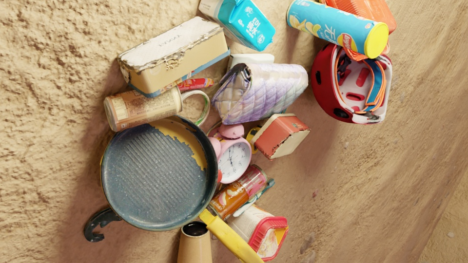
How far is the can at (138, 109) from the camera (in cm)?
73.1
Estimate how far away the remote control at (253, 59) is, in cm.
92.1
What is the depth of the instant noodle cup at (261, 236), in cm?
107.0
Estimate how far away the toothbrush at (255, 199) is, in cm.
108.3
